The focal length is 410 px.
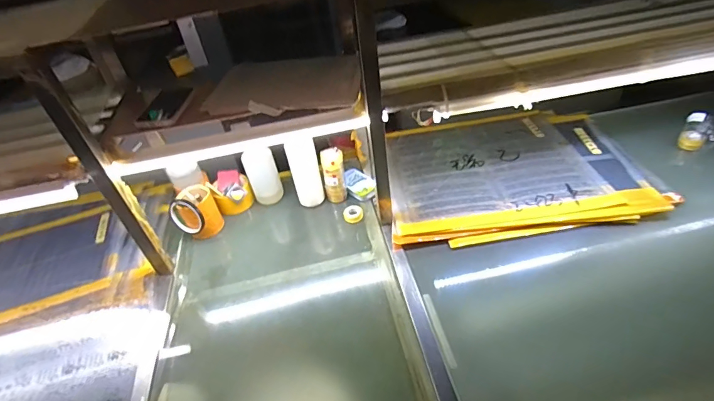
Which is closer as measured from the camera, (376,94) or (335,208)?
(376,94)

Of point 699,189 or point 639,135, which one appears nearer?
point 699,189

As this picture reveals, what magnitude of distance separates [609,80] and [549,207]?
0.285m

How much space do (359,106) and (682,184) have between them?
0.821 metres

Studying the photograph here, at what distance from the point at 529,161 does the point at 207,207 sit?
0.807 meters

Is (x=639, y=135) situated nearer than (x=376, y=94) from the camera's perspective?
No

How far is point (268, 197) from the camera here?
1.054m

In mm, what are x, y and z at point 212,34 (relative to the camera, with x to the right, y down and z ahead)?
(-600, -692, 1695)

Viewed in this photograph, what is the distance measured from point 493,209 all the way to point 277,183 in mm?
535

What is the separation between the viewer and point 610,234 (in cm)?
103.2

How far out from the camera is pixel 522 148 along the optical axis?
109.4cm

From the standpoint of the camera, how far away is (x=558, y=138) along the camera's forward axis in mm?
1106

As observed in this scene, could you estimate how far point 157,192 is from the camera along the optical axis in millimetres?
1137

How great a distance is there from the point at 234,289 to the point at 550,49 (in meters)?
0.822

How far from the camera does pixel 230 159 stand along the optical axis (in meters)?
1.039

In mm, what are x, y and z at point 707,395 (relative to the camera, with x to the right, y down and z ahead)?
(514, 286, 598)

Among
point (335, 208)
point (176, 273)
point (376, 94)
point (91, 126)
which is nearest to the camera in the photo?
point (376, 94)

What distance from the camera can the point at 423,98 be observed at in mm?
773

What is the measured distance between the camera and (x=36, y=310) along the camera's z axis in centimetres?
83.6

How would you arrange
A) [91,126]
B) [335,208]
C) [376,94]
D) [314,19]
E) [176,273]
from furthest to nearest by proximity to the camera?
[314,19] > [335,208] > [176,273] > [91,126] > [376,94]

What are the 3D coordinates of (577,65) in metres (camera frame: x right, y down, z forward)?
(0.423, -0.259, 0.783)

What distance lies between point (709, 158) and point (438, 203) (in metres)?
0.678

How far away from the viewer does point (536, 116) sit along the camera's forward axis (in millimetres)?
1211
